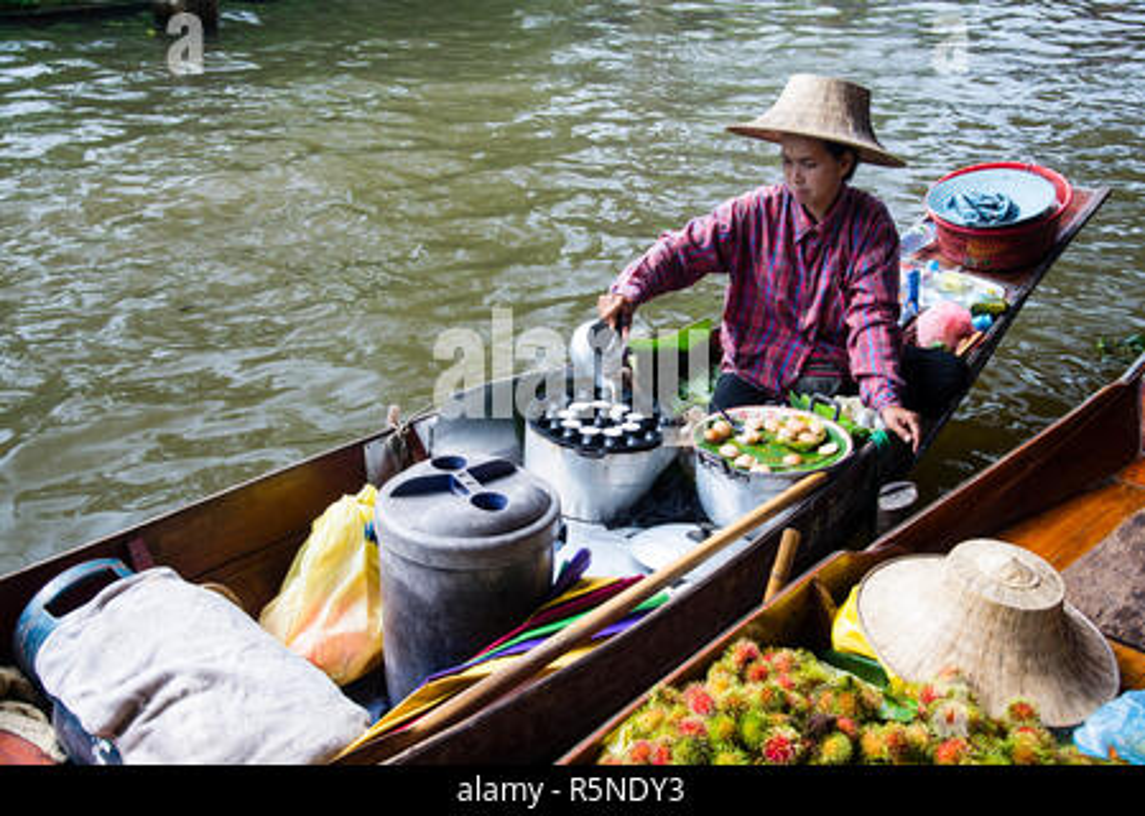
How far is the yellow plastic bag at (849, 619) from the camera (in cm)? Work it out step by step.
Edge pixels: (856, 585), (874, 658)
Physical size: about 20.7 cm
Size in the image = sqrt((874 - 856)^2 + (658 - 585)^2) = 75 px
Focal length: about 950 px
Depth = focal length * physical size / size in the image = 950 * 20.7 / 75 = 262.2 cm
